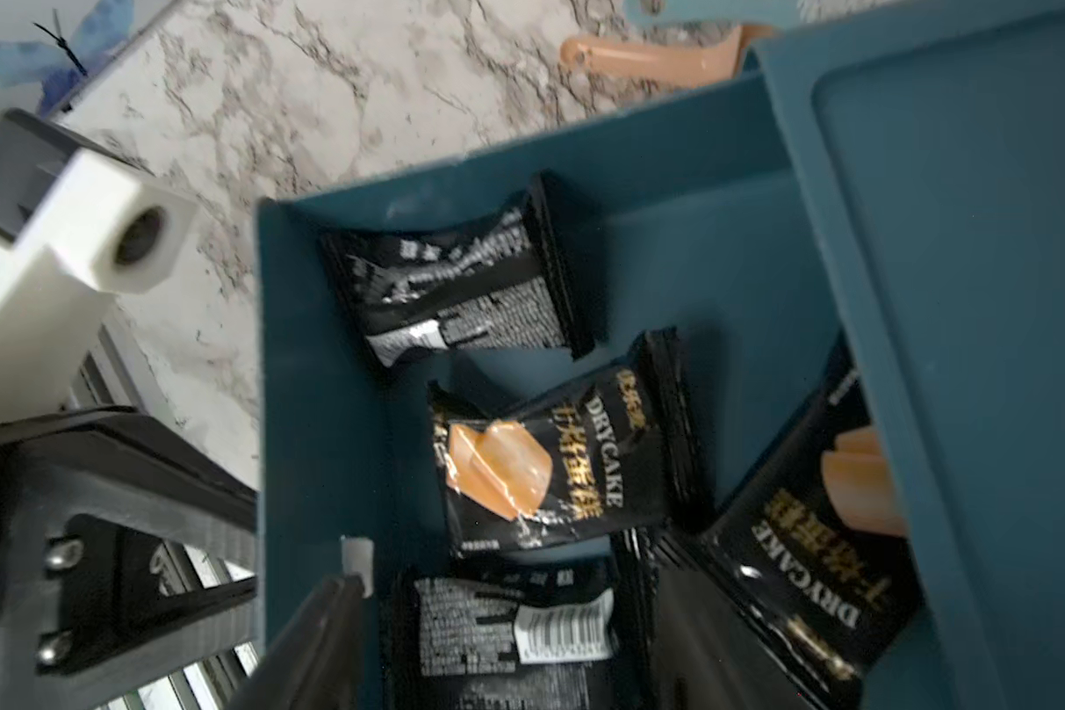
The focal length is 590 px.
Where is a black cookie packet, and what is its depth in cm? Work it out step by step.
Position in the image: (505, 658)
Edges: (386, 690), (623, 648)
Span in the image = sqrt((623 - 386)^2 + (690 - 648)^2) = 241 px
Real span ≈ 6.6 cm
Distance from the camera = focal length * real span / span in the image = 590 * 6.6 / 241 = 16.2 cm
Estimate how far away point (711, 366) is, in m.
0.17
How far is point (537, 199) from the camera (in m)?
0.16
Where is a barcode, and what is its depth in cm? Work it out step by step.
Position in the image: (557, 636)
Edges: (514, 634), (607, 624)
Span in the image = sqrt((607 - 514)^2 + (634 - 624)^2) = 94 px
Real span ≈ 2.5 cm
Distance from the camera = focal length * real span / span in the image = 590 * 2.5 / 94 = 15.7 cm
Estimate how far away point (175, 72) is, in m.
0.46
